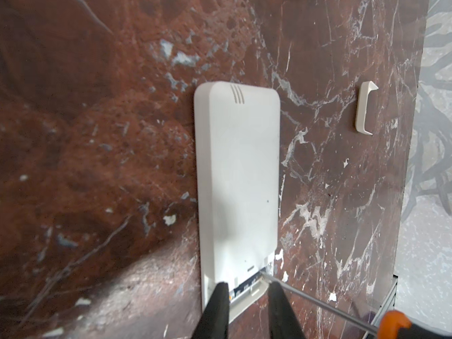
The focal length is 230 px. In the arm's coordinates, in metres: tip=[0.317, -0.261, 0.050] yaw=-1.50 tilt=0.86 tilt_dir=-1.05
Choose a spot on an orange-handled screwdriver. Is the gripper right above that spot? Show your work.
Orange-handled screwdriver: at (394, 332)
Going straight down, the gripper lands at: (202, 267)
Error right in the picture ≈ 0.021 m
Error up in the picture ≈ 0.002 m
Picture right, in the arm's axes = (cos(yaw), sin(yaw)) = (cos(-1.50), sin(-1.50)) = (0.071, -0.997)
Picture up, in the arm's axes = (-sin(yaw), cos(yaw)) = (0.997, 0.071)
Move = error right · picture right + error up · picture up = 0.021 · (0.071, -0.997) + 0.002 · (0.997, 0.071) = (0.003, -0.021) m
Target = tip + move = (0.317, -0.261) + (0.003, -0.021) = (0.320, -0.282) m
Distance to move = √(0.003² + (-0.021)²) = 0.021 m
Lined up (within 0.02 m)? 0.021 ≥ 0.02, so no
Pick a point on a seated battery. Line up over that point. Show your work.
Seated battery: at (244, 288)
Going straight down, the gripper lands at: (202, 267)
Error right in the picture ≈ 0.027 m
Error up in the picture ≈ -0.021 m
Picture right, in the arm's axes = (cos(yaw), sin(yaw)) = (cos(-1.50), sin(-1.50)) = (0.071, -0.997)
Picture up, in the arm's axes = (-sin(yaw), cos(yaw)) = (0.997, 0.071)
Move = error right · picture right + error up · picture up = 0.027 · (0.071, -0.997) + (-0.021) · (0.997, 0.071) = (-0.019, -0.028) m
Target = tip + move = (0.317, -0.261) + (-0.019, -0.028) = (0.298, -0.289) m
Distance to move = √((-0.019)² + (-0.028)²) = 0.034 m
Lined up before the move (within 0.02 m)? 0.034 ≥ 0.02, so no
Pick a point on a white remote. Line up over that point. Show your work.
White remote: at (237, 175)
Going straight down, the gripper lands at: (202, 267)
Error right in the picture ≈ 0.017 m
Error up in the picture ≈ 0.044 m
Picture right, in the arm's axes = (cos(yaw), sin(yaw)) = (cos(-1.50), sin(-1.50)) = (0.071, -0.997)
Picture up, in the arm's axes = (-sin(yaw), cos(yaw)) = (0.997, 0.071)
Move = error right · picture right + error up · picture up = 0.017 · (0.071, -0.997) + 0.044 · (0.997, 0.071) = (0.045, -0.014) m
Target = tip + move = (0.317, -0.261) + (0.045, -0.014) = (0.362, -0.275) m
Distance to move = √(0.045² + (-0.014)²) = 0.047 m
Lined up before the move (within 0.02 m)? 0.047 ≥ 0.02, so no
